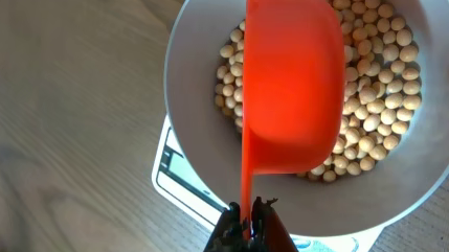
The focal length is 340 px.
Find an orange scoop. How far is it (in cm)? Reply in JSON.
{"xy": [294, 50], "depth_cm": 9.5}
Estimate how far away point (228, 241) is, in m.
0.078
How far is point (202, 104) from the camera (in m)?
0.172
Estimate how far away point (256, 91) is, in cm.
9.3
